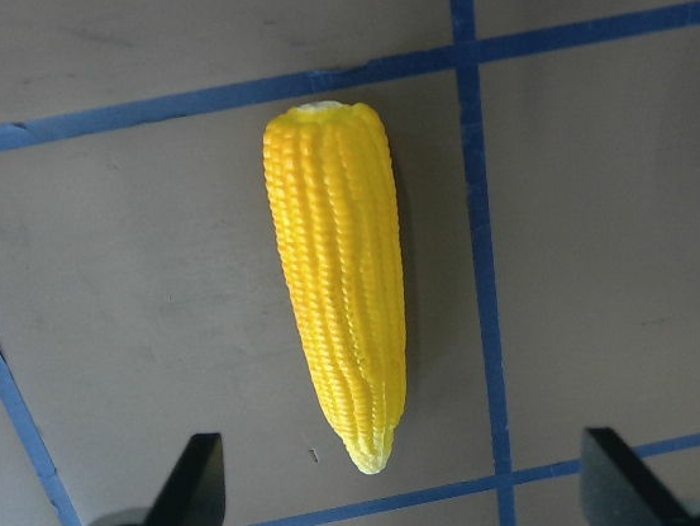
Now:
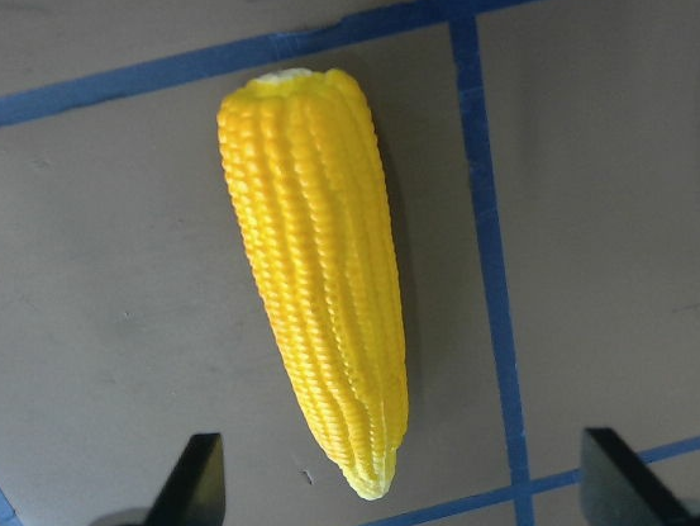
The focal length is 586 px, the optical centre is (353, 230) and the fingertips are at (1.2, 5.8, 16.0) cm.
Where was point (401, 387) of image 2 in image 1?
[401, 372]
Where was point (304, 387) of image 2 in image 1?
[318, 365]
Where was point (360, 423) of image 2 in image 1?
[364, 400]
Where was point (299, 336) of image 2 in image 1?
[318, 320]
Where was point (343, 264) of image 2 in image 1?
[358, 261]
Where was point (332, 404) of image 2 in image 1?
[341, 381]
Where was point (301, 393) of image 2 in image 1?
[316, 371]
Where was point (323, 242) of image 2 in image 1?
[343, 242]
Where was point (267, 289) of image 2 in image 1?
[294, 279]
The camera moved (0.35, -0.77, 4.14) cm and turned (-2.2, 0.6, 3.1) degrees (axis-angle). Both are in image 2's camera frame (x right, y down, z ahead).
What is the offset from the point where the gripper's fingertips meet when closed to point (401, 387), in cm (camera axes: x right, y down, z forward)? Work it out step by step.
Match in image 1: (401, 372)
Lens distortion: small
With the camera's turn undone = (401, 372) rotated by (2.2, -0.6, -3.1) degrees = (401, 346)
Shift in y = 346 - 387 = -41 px
Pixels from centre = 346 - 230 = 116 px
Depth = (focal length * move down - pixels from centre * move ahead) / shift = (586 * (-0.77) - 116 * 4.14) / (-41) = (-451.22 - 480.24) / (-41) = -931.46 / (-41) = 22.7 cm
Right of the camera = (x - centre x) * depth / focal length = (401 - 353) * 22.7 / 586 = 1.9 cm
Down from the camera = (y - centre y) * depth / focal length = (387 - 230) * 22.7 / 586 = 6.1 cm
Offset = (right, down, depth) - fingertips = (1.9, 6.1, 22.7) - (1.2, 5.8, 16.0) = (0.7, 0.3, 6.7) cm
Is that point where the fingertips would close? no
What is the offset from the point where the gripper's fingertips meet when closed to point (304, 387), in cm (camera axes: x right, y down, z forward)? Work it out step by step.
Match in image 1: (318, 365)
Lens distortion: small
With the camera's turn undone = (318, 365) rotated by (2.2, -0.6, -3.1) degrees = (319, 343)
Shift in y = 343 - 387 = -44 px
Pixels from centre = 343 - 230 = 113 px
Depth = (focal length * move down - pixels from centre * move ahead) / shift = (586 * (-0.77) - 113 * 4.14) / (-44) = (-451.22 - 467.82) / (-44) = -919.04 / (-44) = 20.9 cm
Right of the camera = (x - centre x) * depth / focal length = (304 - 353) * 20.9 / 586 = -1.7 cm
Down from the camera = (y - centre y) * depth / focal length = (387 - 230) * 20.9 / 586 = 5.6 cm
Offset = (right, down, depth) - fingertips = (-1.7, 5.6, 20.9) - (1.2, 5.8, 16.0) = (-2.9, -0.2, 4.9) cm
Is that point where the fingertips would close? no
